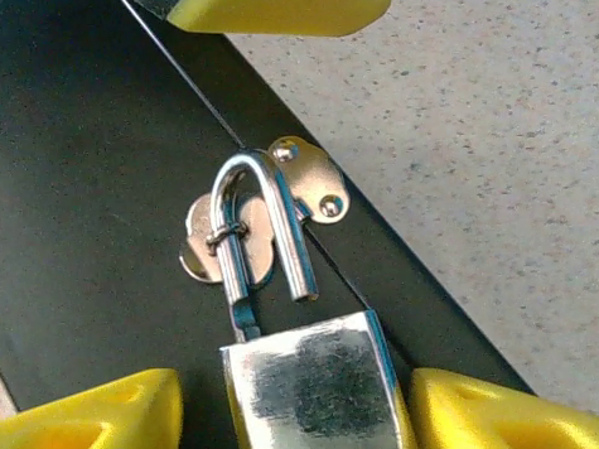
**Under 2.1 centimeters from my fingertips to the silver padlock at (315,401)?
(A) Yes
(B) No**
A

